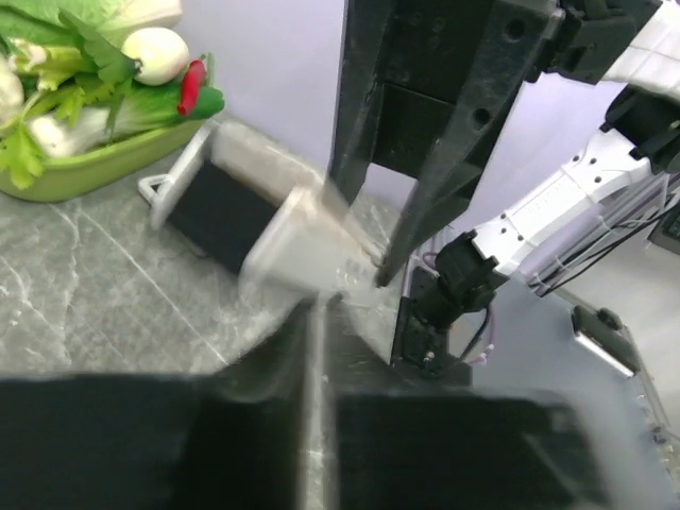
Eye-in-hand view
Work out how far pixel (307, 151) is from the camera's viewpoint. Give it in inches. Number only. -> 32.5
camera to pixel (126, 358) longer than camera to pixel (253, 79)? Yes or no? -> No
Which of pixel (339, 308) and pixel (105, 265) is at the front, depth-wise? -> pixel (339, 308)
